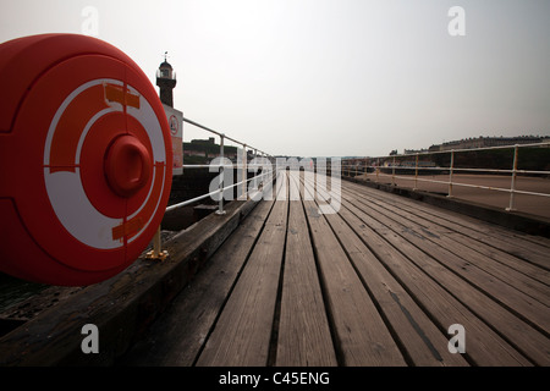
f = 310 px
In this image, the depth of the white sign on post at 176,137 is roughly 2.59 meters.
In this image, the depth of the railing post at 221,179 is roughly 3.93 meters.
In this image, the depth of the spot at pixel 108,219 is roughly 1.71 meters.
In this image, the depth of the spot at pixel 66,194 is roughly 1.52 meters.
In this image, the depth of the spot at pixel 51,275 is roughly 1.52 meters.
